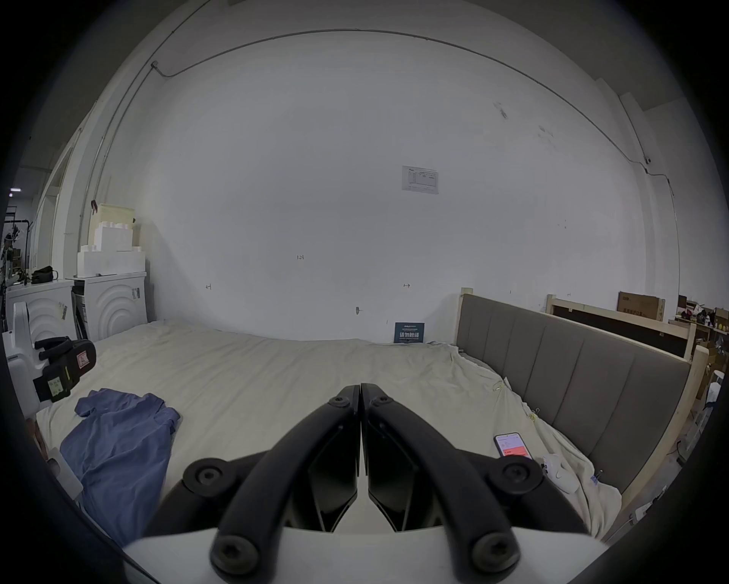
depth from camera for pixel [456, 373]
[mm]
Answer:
Close to 765 millimeters.
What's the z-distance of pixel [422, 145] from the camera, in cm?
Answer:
Close to 112.1 centimeters.
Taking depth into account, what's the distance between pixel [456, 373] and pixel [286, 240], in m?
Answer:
Close to 1.092 meters.
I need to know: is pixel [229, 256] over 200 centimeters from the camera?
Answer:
No.
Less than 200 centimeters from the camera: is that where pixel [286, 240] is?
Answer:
Yes.
